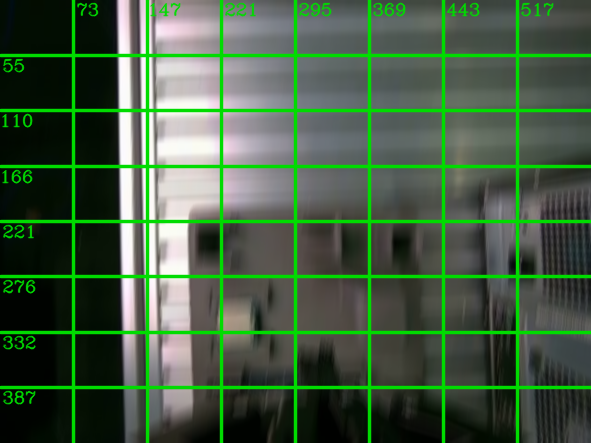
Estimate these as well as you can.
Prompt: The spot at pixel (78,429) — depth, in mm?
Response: 1192 mm

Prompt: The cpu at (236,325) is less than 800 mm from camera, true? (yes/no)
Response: Yes

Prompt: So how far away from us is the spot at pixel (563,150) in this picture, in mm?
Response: 358 mm

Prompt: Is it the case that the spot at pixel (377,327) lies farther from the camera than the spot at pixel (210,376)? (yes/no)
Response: No

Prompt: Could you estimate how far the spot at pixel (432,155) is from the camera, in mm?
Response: 358 mm

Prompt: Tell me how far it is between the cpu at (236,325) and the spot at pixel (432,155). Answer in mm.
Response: 248 mm

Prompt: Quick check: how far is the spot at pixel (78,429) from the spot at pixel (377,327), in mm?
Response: 1385 mm

